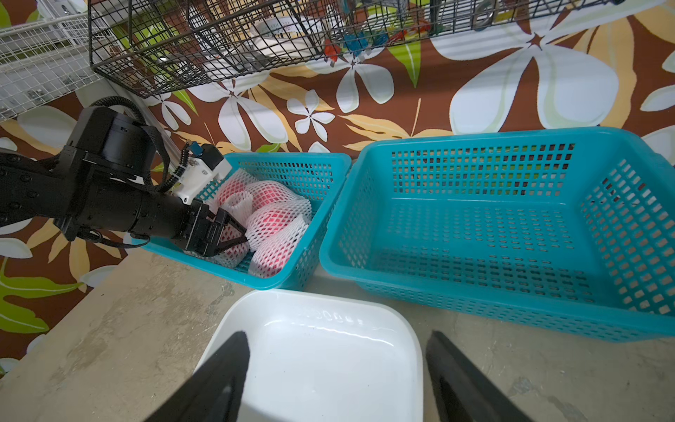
[request] Is the teal basket at pixel (519, 227) on the left or right of the gripper as seen in the photo?
A) left B) right
[reply] B
